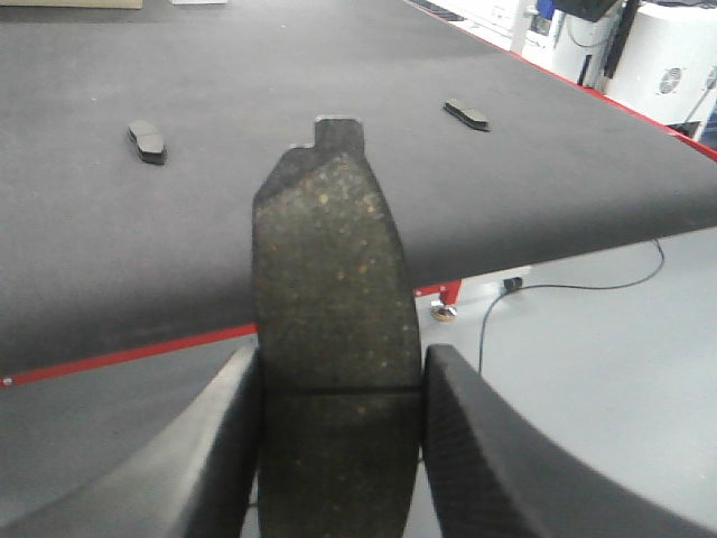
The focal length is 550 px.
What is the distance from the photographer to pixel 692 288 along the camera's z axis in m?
1.990

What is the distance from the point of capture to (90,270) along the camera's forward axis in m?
0.524

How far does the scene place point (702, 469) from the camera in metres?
1.370

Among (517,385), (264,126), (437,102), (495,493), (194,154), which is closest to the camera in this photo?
(495,493)

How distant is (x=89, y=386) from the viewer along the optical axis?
1.420 meters

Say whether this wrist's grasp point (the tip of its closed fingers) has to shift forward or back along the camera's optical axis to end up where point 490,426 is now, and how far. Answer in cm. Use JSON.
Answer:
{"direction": "back", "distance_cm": 3.1}

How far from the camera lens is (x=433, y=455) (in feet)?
0.353

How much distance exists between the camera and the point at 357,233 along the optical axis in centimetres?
11.5

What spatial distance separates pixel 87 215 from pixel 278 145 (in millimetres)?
278

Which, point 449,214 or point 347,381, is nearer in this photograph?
point 347,381

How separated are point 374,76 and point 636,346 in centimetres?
125.0

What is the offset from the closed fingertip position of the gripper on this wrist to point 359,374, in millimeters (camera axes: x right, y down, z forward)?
(3, -4, -10)

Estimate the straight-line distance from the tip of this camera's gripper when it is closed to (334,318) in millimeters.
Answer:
18

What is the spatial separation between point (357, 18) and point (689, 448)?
1398 millimetres

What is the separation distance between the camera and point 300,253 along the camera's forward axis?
115 mm

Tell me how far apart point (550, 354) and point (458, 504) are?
1.703 metres

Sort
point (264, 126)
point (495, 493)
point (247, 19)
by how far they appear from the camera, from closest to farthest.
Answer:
point (495, 493)
point (264, 126)
point (247, 19)

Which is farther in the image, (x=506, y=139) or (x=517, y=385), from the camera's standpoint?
(x=517, y=385)

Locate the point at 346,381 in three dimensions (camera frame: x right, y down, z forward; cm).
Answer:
(0.1, 2.7, 11.0)

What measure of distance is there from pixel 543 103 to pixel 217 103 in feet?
1.909

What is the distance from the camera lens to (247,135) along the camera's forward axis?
78.5 cm

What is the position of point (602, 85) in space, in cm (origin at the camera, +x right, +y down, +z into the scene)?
(90.5, -55.9, 194.4)

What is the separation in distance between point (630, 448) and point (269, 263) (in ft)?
5.159

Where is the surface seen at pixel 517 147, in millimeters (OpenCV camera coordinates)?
(263, -149, 841)

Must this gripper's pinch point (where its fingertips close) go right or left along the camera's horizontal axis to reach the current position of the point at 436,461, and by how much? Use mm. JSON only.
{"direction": "right", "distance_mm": 17}

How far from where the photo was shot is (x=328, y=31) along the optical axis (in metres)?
1.301
